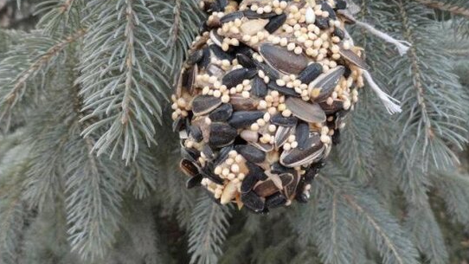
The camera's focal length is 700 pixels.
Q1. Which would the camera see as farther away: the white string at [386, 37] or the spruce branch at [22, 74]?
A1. The spruce branch.

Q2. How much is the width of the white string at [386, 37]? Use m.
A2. 0.002 meters.

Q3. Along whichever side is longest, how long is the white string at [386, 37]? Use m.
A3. 0.020 meters.

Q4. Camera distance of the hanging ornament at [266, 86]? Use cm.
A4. 22.1 centimeters.

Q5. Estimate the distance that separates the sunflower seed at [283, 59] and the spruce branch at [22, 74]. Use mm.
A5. 116 millimeters.

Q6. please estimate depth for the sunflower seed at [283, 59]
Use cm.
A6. 22.2 centimeters.

